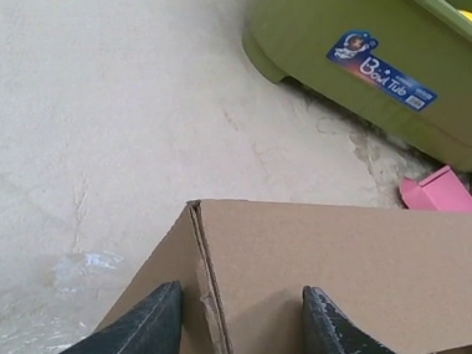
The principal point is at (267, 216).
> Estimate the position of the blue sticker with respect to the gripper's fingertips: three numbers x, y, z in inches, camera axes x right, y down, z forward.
(3.4, -6.9, 12.0)
